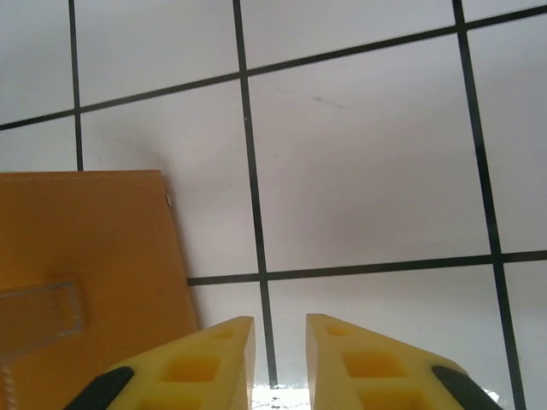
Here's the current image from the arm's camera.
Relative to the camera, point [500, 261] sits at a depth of 13.7 centimeters.
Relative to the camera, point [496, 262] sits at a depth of 13.7 centimeters.
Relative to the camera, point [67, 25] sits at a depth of 19.5 centimeters.
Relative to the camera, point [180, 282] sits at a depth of 16.3 centimeters.
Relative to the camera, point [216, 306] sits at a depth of 16.4 centimeters.
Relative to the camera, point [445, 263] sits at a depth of 14.1 centimeters.
